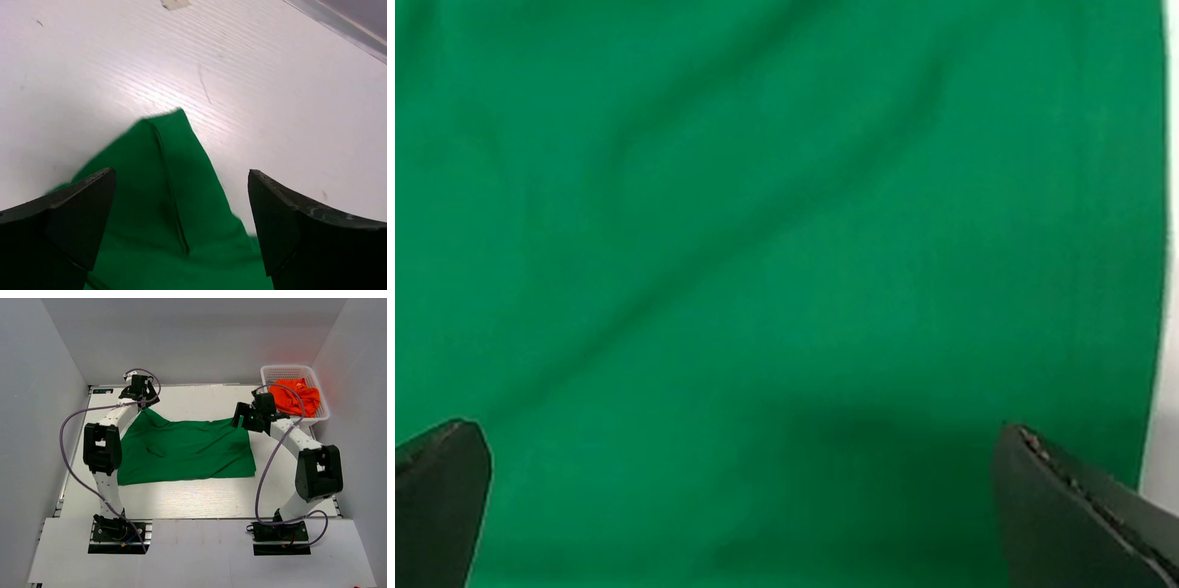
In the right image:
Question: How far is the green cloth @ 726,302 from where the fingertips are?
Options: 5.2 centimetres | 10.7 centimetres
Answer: 10.7 centimetres

